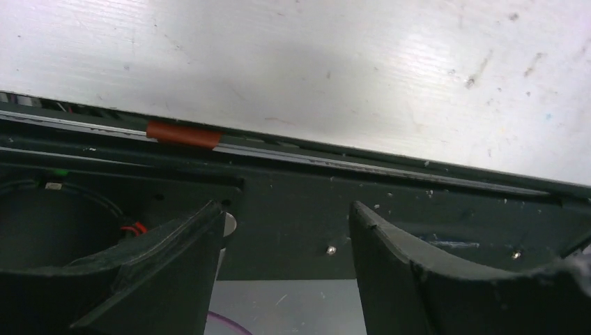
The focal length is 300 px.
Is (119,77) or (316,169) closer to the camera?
(119,77)

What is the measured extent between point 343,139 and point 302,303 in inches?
8.85

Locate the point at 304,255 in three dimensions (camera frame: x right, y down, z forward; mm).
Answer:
(9, 73, 264)

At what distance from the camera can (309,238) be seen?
0.818 feet

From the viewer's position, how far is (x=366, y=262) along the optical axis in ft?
0.355

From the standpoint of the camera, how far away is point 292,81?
0.506ft

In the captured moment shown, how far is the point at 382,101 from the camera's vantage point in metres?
0.172

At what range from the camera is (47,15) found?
0.382 feet

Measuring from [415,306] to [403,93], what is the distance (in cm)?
13.5

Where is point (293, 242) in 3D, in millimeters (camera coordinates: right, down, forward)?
(-1, 59, 249)

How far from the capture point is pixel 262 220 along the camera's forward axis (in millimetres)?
222

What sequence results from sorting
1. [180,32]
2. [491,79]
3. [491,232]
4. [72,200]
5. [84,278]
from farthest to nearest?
[491,232]
[491,79]
[72,200]
[180,32]
[84,278]

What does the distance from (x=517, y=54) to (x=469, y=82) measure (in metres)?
0.028

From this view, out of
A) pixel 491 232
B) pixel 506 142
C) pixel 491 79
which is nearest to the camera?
pixel 491 79

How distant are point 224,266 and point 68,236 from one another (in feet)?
0.438

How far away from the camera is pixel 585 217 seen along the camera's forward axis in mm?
315

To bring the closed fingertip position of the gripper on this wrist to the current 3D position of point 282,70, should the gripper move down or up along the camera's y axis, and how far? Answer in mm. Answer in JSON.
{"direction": "up", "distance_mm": 67}

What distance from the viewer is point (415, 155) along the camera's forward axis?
0.208 meters

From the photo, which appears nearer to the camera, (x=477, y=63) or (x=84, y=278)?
(x=84, y=278)

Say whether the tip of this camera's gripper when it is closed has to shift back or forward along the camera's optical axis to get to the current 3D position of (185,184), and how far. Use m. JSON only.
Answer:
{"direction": "forward", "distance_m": 0.033}

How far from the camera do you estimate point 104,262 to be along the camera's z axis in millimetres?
71

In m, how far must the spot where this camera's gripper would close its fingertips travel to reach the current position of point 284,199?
0.063

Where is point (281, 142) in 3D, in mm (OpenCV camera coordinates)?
(-7, -18, 184)

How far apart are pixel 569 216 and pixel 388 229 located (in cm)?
32.7

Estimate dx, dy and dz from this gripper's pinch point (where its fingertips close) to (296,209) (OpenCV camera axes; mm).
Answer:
(7, 11, 72)

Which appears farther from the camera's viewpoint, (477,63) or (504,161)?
(504,161)

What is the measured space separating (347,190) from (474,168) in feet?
0.342
